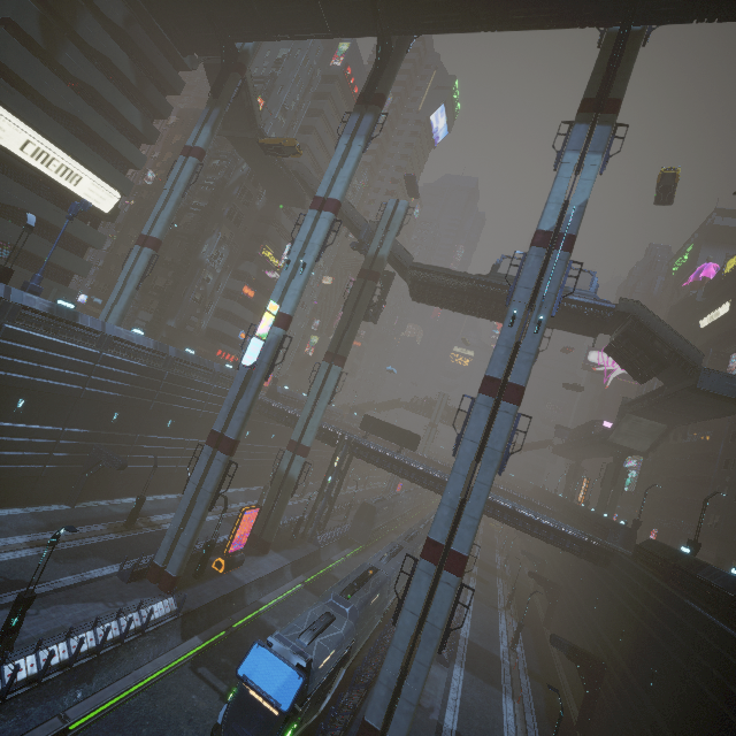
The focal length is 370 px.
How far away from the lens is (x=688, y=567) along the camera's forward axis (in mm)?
21453

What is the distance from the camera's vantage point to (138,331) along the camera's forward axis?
31531 millimetres

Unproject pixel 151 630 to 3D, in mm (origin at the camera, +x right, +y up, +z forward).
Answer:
(-11606, -14069, 19703)

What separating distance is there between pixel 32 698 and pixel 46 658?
1.27 m

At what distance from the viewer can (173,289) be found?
44875 mm

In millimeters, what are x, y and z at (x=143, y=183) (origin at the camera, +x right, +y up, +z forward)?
(-32609, 26771, 53375)

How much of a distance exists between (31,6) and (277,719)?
46.7 meters

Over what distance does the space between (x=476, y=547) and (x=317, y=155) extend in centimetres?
7138

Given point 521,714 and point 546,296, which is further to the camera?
point 521,714

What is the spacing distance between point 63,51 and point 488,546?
87025 mm

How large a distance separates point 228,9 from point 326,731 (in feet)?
161

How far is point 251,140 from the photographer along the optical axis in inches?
1603

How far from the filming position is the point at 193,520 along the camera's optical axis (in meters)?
23.5

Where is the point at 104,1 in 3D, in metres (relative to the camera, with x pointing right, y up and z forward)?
(-21.82, 30.28, 30.42)

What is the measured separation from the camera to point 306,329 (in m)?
76.2

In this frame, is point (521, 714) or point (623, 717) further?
point (521, 714)

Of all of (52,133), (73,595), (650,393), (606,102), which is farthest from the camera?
(650,393)

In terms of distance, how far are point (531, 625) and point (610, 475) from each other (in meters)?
22.3

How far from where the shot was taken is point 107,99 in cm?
3262

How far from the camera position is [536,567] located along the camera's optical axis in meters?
53.6

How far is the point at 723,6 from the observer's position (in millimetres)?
19125

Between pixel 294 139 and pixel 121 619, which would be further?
pixel 294 139

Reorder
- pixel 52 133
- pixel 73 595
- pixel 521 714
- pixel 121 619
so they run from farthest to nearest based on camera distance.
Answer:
pixel 52 133 → pixel 521 714 → pixel 73 595 → pixel 121 619
